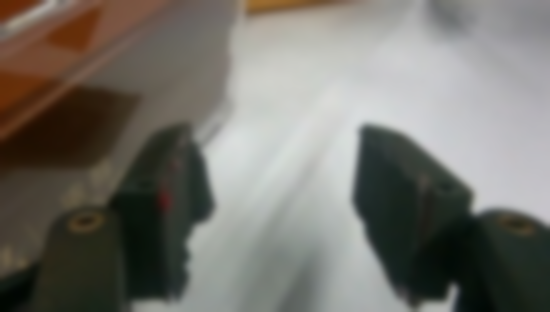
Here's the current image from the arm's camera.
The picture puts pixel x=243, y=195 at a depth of 13 cm.
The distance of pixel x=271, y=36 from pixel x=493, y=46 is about 12 cm.
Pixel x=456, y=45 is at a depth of 21 cm.
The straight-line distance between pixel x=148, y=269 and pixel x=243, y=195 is 7 cm.
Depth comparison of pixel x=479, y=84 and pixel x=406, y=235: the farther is pixel x=479, y=84.
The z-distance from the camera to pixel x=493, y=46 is 21 cm.
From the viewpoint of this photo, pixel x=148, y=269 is 6 cm away.
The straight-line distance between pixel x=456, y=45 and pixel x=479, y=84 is 3 cm.
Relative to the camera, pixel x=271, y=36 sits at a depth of 19 cm.
